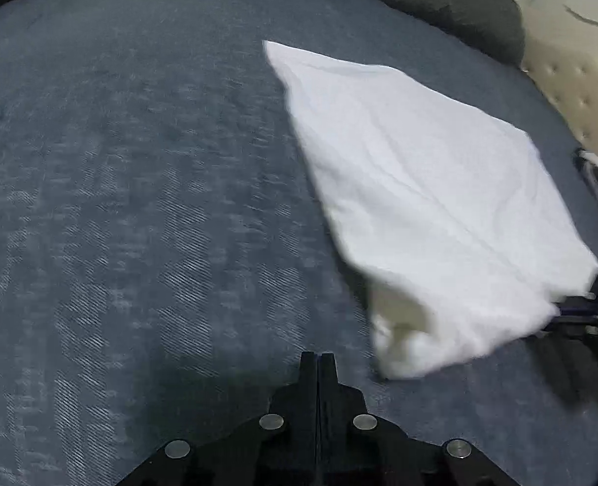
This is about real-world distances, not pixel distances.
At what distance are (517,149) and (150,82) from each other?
1.567 feet

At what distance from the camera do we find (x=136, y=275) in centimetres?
13.1

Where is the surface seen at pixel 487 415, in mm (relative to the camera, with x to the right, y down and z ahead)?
(121, 107, 147)

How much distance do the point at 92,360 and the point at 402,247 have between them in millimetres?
176

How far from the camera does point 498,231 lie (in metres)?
0.238

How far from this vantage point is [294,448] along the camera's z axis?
63 millimetres

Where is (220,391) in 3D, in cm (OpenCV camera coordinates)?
(-3.5, 6.3, 11.9)

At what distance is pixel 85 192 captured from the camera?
139 mm

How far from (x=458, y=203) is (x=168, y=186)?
218 millimetres

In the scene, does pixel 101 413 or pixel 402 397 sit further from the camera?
pixel 402 397

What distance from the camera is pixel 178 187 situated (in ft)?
0.527

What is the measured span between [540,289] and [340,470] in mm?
268

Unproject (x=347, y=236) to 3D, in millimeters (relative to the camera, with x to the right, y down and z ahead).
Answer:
(28, -4, 176)

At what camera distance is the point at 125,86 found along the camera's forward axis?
0.616 ft

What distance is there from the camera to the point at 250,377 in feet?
0.414

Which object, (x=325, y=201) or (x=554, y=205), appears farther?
(x=554, y=205)

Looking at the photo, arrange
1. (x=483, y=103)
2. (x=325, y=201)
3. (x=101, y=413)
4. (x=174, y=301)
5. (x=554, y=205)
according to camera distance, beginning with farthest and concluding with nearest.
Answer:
1. (x=483, y=103)
2. (x=554, y=205)
3. (x=325, y=201)
4. (x=174, y=301)
5. (x=101, y=413)

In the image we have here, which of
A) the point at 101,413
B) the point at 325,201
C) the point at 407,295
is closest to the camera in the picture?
the point at 101,413

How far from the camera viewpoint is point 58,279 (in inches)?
4.50

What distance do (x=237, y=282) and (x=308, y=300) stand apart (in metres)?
0.037

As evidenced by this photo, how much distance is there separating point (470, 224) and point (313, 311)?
16.1 centimetres

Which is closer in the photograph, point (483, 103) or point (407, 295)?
point (407, 295)

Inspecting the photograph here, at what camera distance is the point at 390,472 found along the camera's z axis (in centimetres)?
5.0
